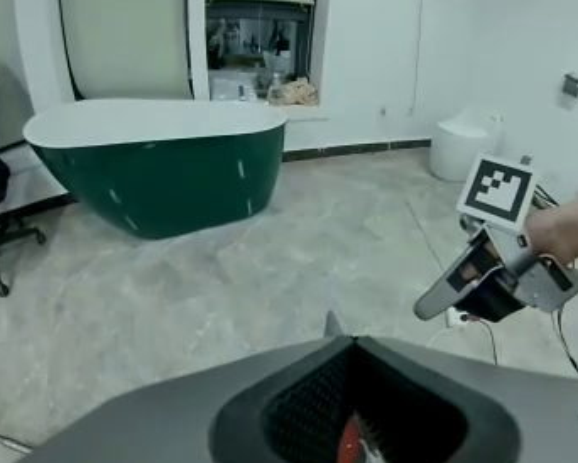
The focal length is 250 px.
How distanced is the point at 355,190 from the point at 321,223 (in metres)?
0.44

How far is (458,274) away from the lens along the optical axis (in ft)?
0.70

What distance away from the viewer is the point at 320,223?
1.43 m

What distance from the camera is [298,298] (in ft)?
3.53

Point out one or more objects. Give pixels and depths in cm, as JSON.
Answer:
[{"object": "green bathtub", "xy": [154, 164], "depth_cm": 101.5}]

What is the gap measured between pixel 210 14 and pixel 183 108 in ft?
2.19

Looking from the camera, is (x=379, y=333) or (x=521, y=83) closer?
(x=379, y=333)

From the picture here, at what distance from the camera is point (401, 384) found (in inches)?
2.96

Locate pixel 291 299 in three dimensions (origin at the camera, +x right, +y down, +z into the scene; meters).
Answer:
(0.006, 0.288, 1.070)

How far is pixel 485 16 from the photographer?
4.448ft

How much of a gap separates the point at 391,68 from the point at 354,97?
0.40 m

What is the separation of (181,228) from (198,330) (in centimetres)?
56.4

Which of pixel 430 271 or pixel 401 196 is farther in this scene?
pixel 401 196

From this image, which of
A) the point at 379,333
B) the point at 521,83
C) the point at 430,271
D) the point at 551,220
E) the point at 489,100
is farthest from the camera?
the point at 489,100

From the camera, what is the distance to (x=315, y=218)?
146.2 centimetres

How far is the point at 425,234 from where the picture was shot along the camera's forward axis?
1338 millimetres

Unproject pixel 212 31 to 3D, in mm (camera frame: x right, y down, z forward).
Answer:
(-565, -1279, 1414)

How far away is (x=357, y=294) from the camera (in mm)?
1070
